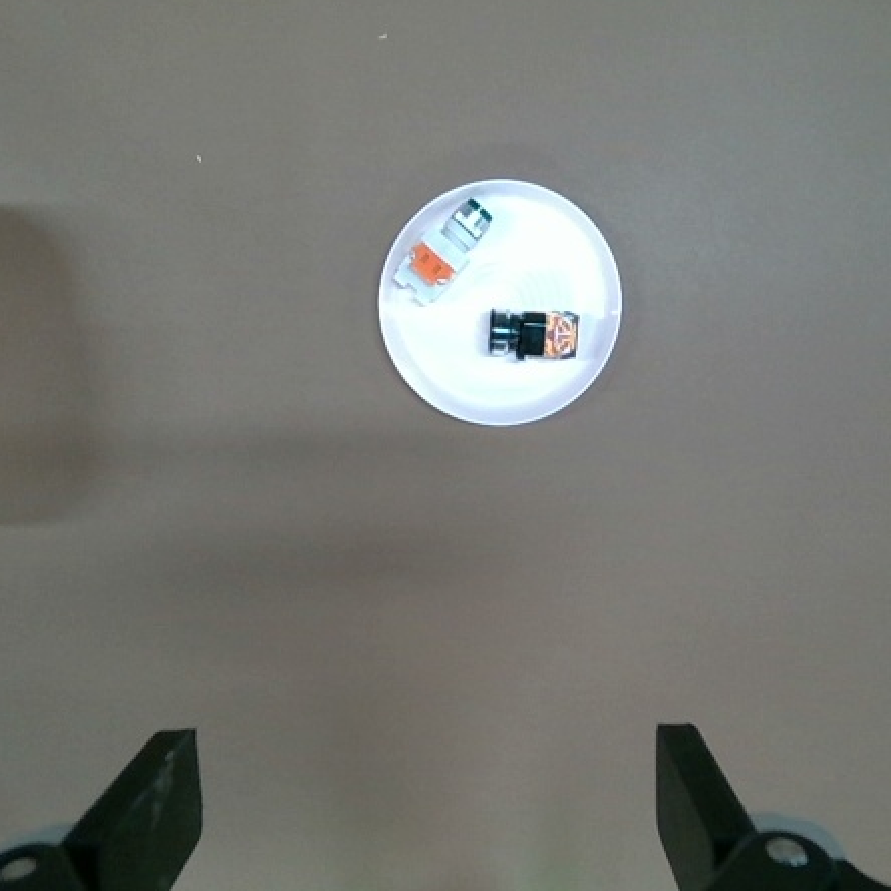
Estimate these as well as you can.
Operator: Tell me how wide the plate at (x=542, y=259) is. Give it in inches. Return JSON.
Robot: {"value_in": 7.2}
